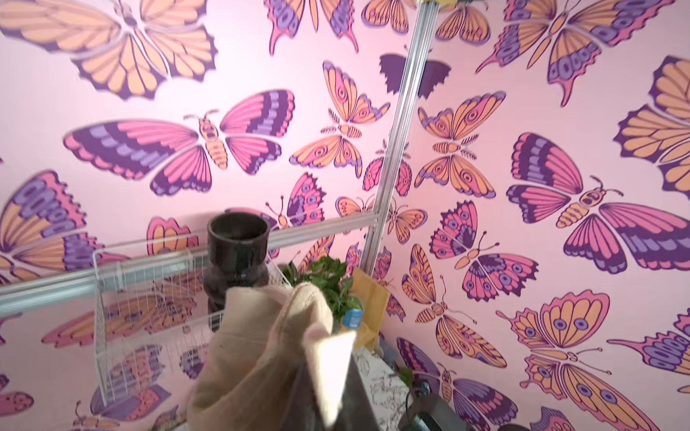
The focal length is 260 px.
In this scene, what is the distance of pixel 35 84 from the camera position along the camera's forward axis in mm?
297

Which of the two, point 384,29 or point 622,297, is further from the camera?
point 384,29

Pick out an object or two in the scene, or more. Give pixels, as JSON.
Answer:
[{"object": "beige cloth", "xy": [259, 357]}]

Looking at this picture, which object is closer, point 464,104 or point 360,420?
point 360,420

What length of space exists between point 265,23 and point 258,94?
111 mm

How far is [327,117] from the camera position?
1.998 feet

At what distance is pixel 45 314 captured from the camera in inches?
14.88

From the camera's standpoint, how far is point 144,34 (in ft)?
1.141

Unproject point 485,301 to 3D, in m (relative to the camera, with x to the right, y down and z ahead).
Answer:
(0.335, 0.193, 0.646)

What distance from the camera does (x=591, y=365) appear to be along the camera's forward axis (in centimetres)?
52.0

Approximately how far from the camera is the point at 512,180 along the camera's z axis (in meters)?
0.587

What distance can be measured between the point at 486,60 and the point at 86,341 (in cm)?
95.3

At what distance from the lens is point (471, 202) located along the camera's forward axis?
0.653m

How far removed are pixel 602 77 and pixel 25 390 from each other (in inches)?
42.73

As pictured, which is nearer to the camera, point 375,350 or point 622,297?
point 622,297

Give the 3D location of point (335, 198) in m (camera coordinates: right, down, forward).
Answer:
(-0.028, -0.044, 0.724)

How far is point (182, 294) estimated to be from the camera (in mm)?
517

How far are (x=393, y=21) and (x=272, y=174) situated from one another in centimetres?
46.7
